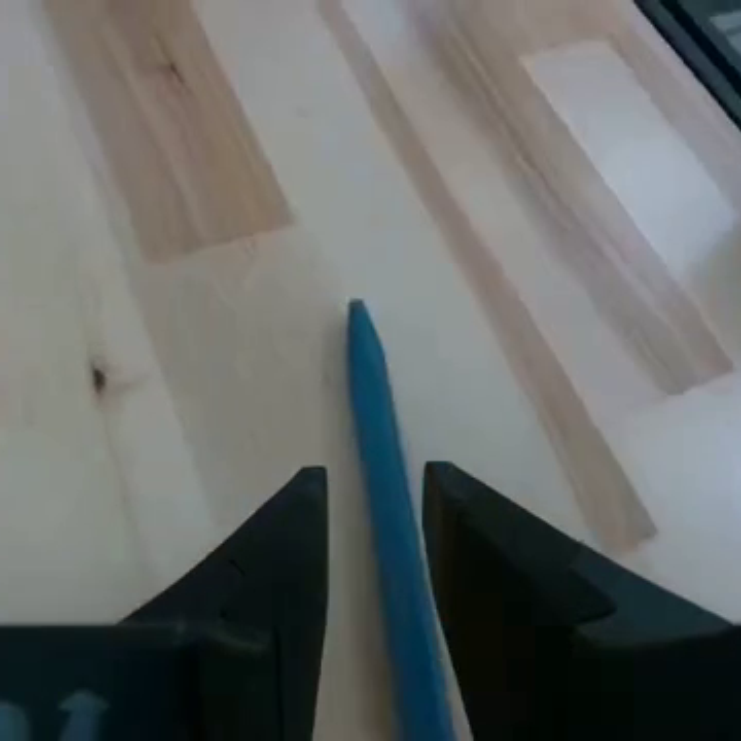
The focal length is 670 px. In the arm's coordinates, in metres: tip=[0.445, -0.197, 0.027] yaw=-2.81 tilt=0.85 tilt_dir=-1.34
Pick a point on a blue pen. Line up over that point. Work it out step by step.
Blue pen: pixel (408, 600)
Spot straight below the gripper: (345, 539)
Offset right in the image ≈ 0.012 m
Offset up in the image ≈ -0.012 m
Image right, in the arm's axes = (cos(yaw), sin(yaw)) = (cos(-2.81), sin(-2.81)) = (-0.946, -0.326)
Image up, in the arm's axes = (-sin(yaw), cos(yaw)) = (0.326, -0.946)
Move = offset right · image right + offset up · image up = 0.012 · (-0.946, -0.326) + (-0.012) · (0.326, -0.946) = (-0.015, 0.007) m
New position = tip + move = (0.445, -0.197) + (-0.015, 0.007) = (0.430, -0.190) m
Distance to move = √((-0.015)² + 0.007²) = 0.017 m
Lined up before moving (within 0.02 m)? 0.017 < 0.02, so yes
